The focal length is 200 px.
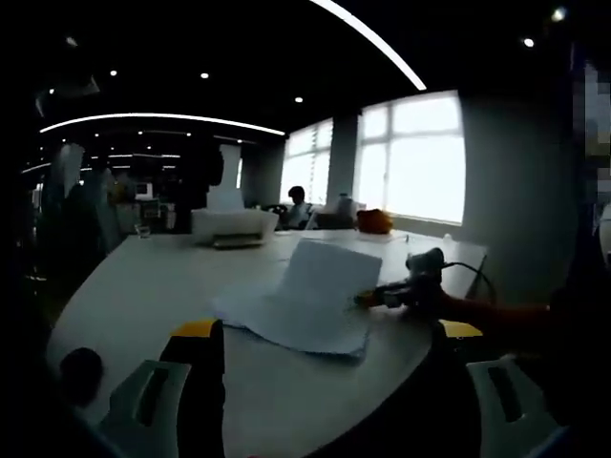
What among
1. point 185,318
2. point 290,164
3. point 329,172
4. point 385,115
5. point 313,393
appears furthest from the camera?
point 290,164

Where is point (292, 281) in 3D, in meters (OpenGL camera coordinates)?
(-0.071, -0.120, -0.453)

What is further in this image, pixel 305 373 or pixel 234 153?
pixel 234 153

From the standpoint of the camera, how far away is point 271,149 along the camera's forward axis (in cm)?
530.3

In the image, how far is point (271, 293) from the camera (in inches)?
17.37

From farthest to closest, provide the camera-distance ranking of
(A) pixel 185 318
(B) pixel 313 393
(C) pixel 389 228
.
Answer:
(C) pixel 389 228 → (A) pixel 185 318 → (B) pixel 313 393

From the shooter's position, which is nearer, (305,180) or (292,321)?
(292,321)

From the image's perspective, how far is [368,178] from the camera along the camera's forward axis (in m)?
2.942

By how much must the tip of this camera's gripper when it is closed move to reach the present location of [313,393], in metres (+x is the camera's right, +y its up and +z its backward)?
(-0.009, -0.143, -0.055)

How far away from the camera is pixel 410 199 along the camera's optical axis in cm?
245.7

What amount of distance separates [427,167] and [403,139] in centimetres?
55.1

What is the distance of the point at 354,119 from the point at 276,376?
3556 millimetres

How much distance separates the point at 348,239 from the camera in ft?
4.220

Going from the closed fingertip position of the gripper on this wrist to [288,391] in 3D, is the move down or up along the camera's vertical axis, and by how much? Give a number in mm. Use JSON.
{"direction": "down", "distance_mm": 140}

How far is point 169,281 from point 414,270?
574 mm

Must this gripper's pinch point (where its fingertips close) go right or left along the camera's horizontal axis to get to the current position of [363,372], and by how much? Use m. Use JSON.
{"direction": "right", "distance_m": 0.056}

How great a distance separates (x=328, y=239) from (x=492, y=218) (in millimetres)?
1859

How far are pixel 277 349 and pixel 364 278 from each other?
23.3cm

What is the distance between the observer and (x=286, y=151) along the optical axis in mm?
4695

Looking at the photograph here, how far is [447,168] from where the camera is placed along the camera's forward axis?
2.030 meters

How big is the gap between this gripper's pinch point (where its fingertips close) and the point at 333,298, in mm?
307

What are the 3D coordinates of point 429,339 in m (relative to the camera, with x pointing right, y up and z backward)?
(0.190, -0.196, -0.287)

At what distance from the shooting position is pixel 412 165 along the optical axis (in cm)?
238.7

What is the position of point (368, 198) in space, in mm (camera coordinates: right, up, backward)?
(685, 467, -2961)

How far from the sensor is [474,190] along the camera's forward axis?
1775 mm

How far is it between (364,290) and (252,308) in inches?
9.20

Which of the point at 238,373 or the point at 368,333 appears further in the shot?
the point at 368,333
